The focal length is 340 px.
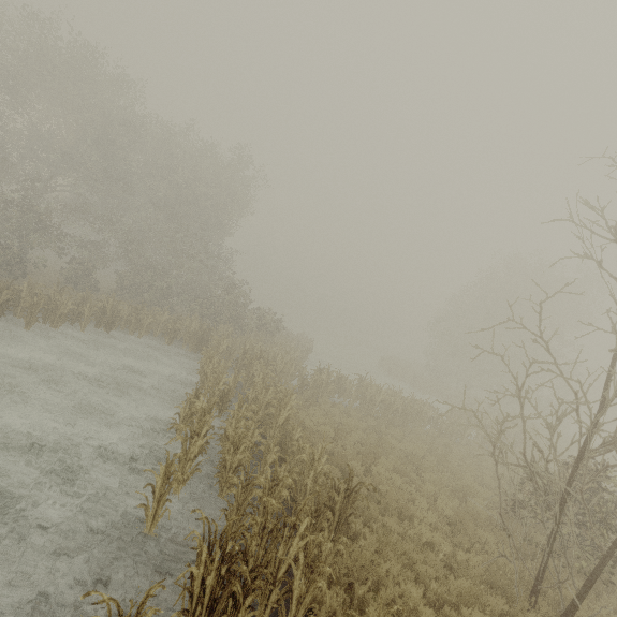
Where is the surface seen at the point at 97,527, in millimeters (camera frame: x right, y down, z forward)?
(-3721, 3874, 6244)

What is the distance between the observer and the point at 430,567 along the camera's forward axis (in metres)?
7.27

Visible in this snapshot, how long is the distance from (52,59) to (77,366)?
21.9m

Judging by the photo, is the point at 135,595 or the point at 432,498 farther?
the point at 432,498

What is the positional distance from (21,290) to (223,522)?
14643 millimetres

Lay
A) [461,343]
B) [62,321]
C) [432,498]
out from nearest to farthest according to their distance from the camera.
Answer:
[432,498]
[62,321]
[461,343]

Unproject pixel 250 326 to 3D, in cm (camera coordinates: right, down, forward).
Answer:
(-430, 139, 2605)

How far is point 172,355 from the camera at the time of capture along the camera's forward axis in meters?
18.5

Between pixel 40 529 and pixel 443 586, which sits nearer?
pixel 40 529

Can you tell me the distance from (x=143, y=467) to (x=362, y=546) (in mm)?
5321

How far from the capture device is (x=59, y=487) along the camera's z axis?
6.92 meters

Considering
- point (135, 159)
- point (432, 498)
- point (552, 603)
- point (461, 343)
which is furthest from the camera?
point (461, 343)

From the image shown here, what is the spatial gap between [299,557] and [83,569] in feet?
11.0

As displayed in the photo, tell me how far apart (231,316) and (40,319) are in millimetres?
11458

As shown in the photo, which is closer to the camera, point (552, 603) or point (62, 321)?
point (552, 603)

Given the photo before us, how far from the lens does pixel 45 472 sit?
7215mm

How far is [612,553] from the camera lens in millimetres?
6487

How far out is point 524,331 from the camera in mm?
33125

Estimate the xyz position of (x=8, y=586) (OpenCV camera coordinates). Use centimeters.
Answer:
(-407, 378, 485)

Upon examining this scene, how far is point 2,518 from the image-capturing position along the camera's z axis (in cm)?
588

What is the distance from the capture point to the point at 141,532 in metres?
6.39
